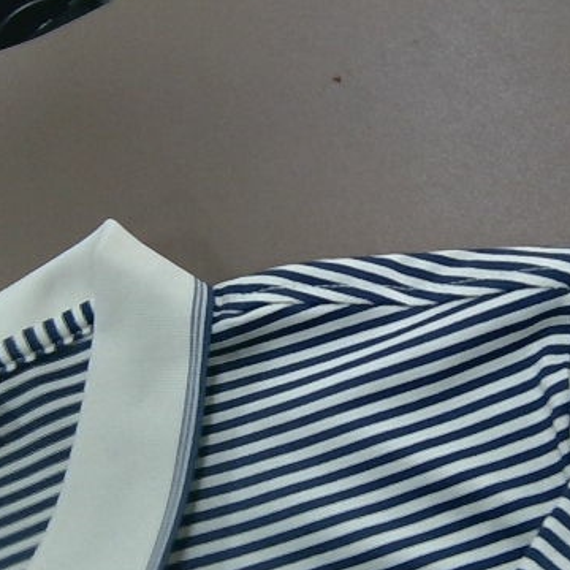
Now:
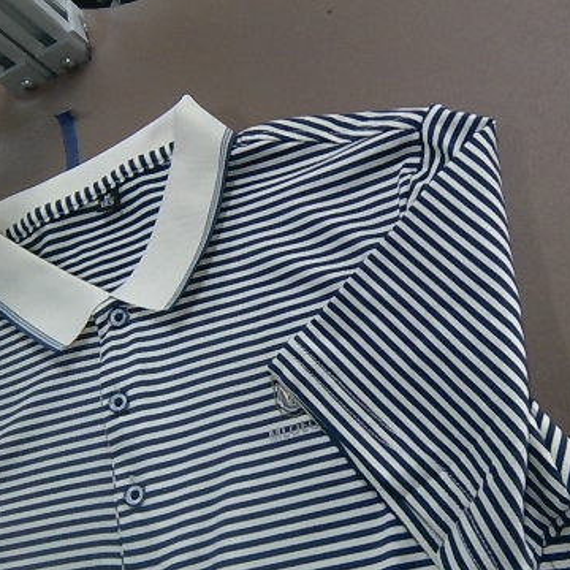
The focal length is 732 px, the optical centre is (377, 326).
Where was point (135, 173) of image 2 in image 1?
[19, 363]
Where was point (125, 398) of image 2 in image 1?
out of view
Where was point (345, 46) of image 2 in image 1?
[392, 136]
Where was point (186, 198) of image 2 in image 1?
[129, 415]
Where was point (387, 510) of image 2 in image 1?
out of view
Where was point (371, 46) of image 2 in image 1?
[438, 137]
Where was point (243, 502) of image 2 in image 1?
out of view
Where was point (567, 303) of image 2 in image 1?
out of view
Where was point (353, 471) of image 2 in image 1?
out of view
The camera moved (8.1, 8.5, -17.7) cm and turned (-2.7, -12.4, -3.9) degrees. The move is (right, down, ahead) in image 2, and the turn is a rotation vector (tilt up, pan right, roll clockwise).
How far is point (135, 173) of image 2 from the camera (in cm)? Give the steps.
Match in image 1: (19, 363)
Lens distortion: small
Without the rotation = (19, 363) rotated by (2.7, 12.4, 3.9) degrees = (199, 309)
Disparity in y = 309 - 173 = 136 px
Pixels from centre = 309 - 326 = -17 px
Depth = (focal length × move down - pixels from centre × move ahead) / disparity = (732 × 8.5 - (-17) × (-17.7)) / 136 = (6222 - 300.9) / 136 = 5921.1 / 136 = 43.5 cm
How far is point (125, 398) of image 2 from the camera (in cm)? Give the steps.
Match in image 1: out of view, so can't triangulate
Estimated depth ≈ 39.1 cm
